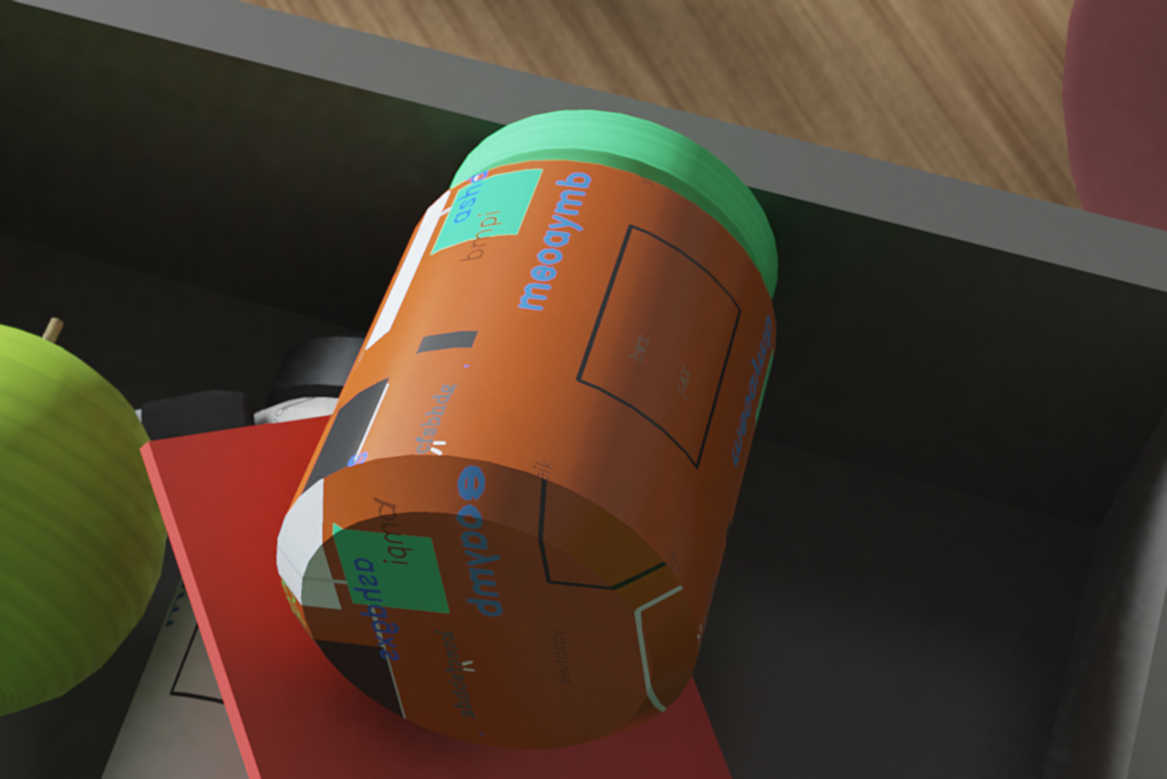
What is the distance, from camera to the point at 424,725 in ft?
1.168

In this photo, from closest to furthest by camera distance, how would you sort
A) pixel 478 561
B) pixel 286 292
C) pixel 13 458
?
pixel 478 561 < pixel 13 458 < pixel 286 292

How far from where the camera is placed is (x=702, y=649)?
0.476 meters

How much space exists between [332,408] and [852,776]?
14.1 cm

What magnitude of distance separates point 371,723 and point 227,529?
0.041 metres

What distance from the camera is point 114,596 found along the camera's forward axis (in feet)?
1.251

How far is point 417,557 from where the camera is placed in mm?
325

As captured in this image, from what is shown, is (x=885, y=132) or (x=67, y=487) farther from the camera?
(x=885, y=132)

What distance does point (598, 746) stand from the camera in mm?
394

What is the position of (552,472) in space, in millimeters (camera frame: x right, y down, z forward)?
(-5, 12, 316)

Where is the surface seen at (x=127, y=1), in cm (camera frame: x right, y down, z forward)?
(-8.8, -7.5, 41.0)

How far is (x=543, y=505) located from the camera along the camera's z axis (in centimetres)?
31.5

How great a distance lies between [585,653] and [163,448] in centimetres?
8.5

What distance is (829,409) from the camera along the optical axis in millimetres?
469

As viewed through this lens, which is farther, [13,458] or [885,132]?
[885,132]

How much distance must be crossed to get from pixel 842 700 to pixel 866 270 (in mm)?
112

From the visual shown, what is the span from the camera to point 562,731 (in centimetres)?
34.8
